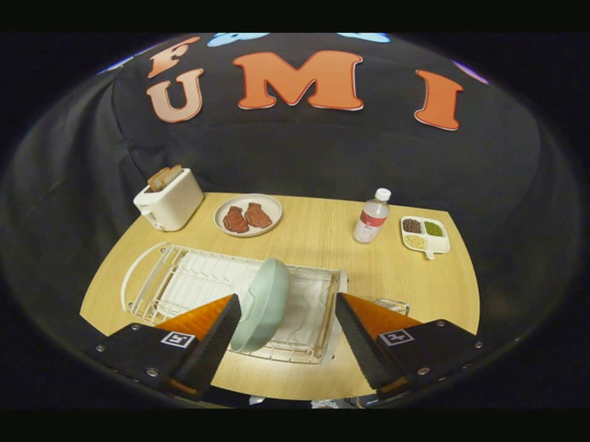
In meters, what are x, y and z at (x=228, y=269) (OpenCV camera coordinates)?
(-0.162, 0.123, 0.386)

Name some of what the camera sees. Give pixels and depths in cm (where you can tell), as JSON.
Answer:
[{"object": "wooden counter", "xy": [313, 236], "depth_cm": 46.7}, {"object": "white wire dish rack", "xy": [172, 279]}]

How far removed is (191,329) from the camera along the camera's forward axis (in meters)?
0.074

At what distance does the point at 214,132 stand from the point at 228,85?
17.7 cm

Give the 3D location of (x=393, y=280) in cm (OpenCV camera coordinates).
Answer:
(25.6, 15.1, 36.9)

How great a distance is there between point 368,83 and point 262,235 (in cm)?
53.9

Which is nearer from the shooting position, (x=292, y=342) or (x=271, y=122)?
(x=292, y=342)

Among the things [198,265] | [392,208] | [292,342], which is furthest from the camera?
[392,208]

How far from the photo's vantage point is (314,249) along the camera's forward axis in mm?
439

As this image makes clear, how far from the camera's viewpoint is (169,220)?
0.420 meters

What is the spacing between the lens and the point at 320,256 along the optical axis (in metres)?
0.425

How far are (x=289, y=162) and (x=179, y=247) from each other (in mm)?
444

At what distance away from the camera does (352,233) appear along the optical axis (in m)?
0.472

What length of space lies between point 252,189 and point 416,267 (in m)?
0.614

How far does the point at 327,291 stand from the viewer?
1.162ft

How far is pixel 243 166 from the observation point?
22.34 inches

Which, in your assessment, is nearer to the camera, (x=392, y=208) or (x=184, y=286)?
(x=184, y=286)

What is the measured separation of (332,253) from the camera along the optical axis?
0.430 metres
